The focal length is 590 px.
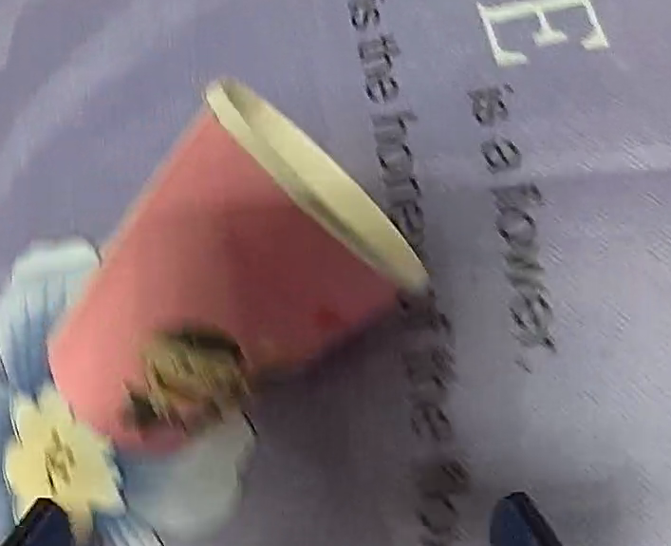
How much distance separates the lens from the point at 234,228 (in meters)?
0.115

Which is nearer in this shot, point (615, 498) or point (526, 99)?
point (615, 498)

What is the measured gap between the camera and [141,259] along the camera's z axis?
12.5 cm

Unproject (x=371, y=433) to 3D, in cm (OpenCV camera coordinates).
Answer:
(1.1, 4.5, 16.0)

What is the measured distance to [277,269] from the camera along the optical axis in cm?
11.8

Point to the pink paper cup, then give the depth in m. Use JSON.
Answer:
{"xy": [232, 269], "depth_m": 0.119}

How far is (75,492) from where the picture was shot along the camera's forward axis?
0.624 ft

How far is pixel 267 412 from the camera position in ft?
0.567

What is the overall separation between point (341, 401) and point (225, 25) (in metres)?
0.147

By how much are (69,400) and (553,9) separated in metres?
0.187

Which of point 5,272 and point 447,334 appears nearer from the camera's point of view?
point 447,334

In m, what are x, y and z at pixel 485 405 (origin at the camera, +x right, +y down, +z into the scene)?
(0.041, 0.035, 0.151)

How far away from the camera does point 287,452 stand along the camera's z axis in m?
0.168

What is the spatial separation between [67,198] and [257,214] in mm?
147

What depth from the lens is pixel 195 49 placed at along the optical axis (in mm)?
212

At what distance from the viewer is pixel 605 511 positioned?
0.440ft

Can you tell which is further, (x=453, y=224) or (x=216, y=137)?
(x=453, y=224)

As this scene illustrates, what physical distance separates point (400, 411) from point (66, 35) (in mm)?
228
